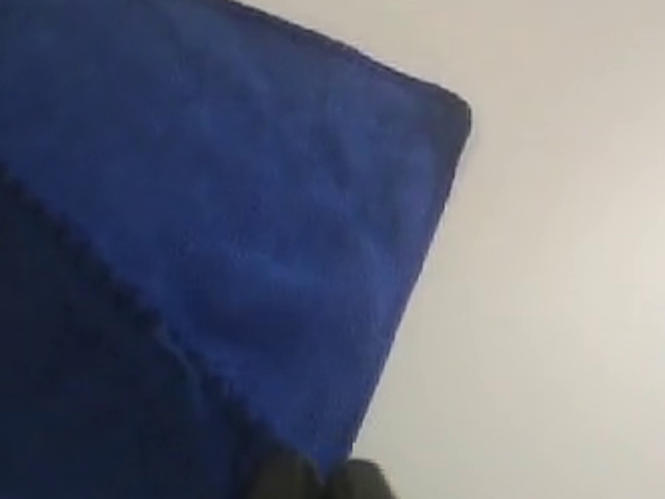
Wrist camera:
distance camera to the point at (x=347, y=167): 33.1 centimetres.
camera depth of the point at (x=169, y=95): 32.6 centimetres.
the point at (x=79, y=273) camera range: 29.6 centimetres.
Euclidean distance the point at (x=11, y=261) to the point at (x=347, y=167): 11.2 centimetres.
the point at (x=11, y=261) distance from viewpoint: 29.4 centimetres.
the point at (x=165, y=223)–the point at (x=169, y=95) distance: 4.6 centimetres.
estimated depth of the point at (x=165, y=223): 30.9 centimetres.
